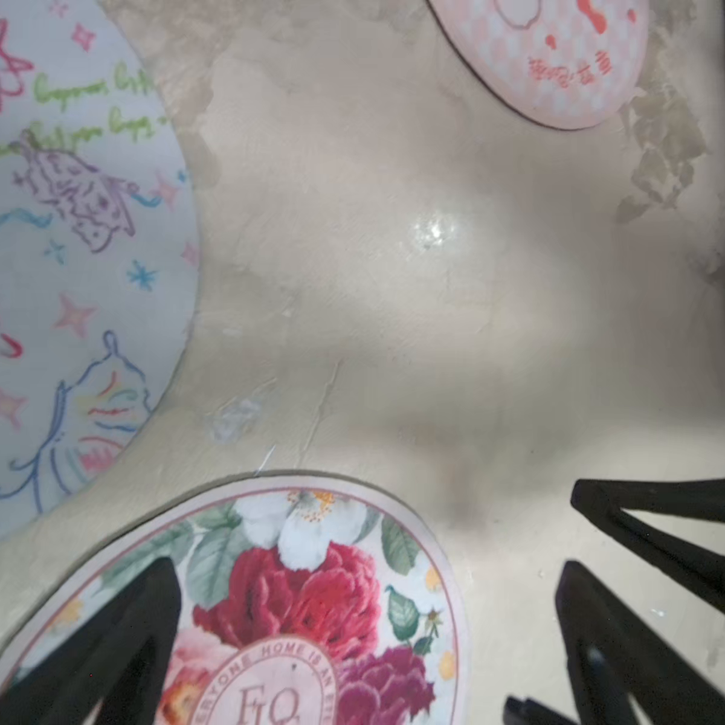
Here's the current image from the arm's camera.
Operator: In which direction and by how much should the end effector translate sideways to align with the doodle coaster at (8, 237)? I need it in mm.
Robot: left 104 millimetres
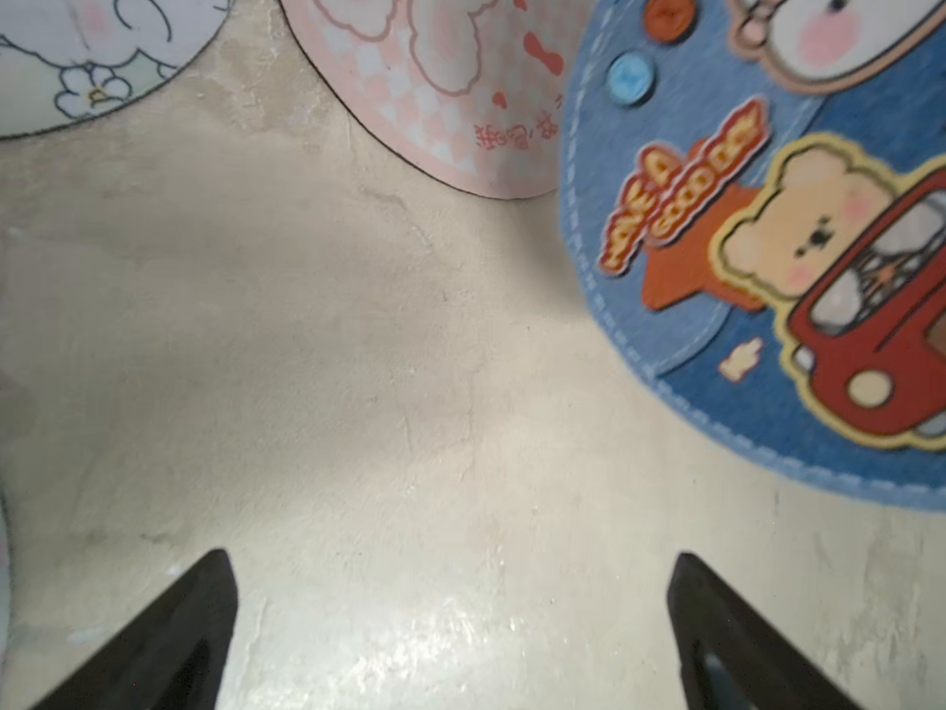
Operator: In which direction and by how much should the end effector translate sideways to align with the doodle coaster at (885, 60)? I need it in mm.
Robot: right 103 millimetres
